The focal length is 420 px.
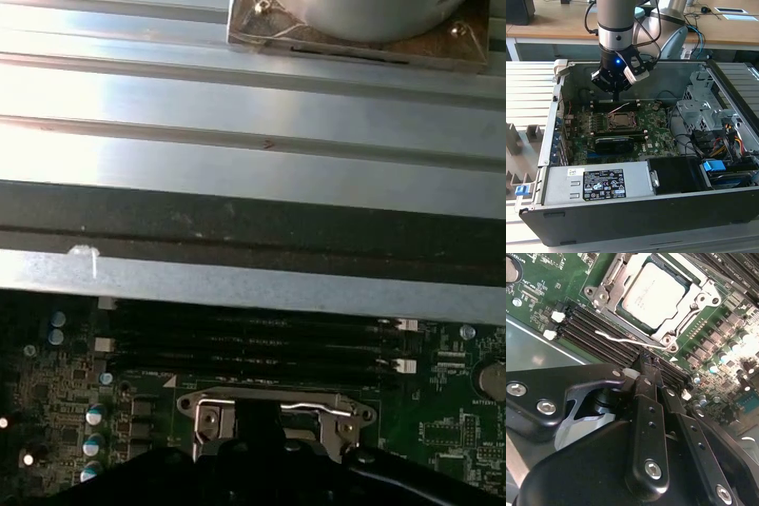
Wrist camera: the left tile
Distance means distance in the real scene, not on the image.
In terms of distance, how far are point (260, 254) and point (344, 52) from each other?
0.232 m

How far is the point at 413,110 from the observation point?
10.42 inches

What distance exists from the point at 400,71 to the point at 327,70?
0.150 feet

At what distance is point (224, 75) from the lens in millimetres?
257

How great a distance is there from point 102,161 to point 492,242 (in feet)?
0.732

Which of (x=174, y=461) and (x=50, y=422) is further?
(x=50, y=422)

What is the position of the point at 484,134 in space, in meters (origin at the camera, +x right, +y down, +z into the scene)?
(0.144, -0.074, 0.267)

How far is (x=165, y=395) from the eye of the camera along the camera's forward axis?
0.211m

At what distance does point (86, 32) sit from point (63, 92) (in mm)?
41

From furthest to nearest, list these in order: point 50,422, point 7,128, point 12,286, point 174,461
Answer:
point 7,128, point 50,422, point 174,461, point 12,286

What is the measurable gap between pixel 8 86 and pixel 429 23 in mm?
256

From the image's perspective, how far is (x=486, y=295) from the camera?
0.244 feet

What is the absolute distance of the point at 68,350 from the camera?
209 mm

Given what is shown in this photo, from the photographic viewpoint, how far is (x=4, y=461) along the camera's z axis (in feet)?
0.659

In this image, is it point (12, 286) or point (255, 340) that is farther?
point (255, 340)

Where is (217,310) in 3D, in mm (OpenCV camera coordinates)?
(-18, 30, 217)

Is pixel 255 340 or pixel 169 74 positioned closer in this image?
pixel 255 340

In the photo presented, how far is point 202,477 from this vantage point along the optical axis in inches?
3.87

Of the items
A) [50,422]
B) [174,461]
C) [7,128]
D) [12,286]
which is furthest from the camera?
[7,128]

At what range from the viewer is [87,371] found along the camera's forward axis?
20.8 cm

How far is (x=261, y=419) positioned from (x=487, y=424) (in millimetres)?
157

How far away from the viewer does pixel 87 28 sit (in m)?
0.253

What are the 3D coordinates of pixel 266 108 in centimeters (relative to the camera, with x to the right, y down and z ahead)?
(0.9, -8.8, 25.8)
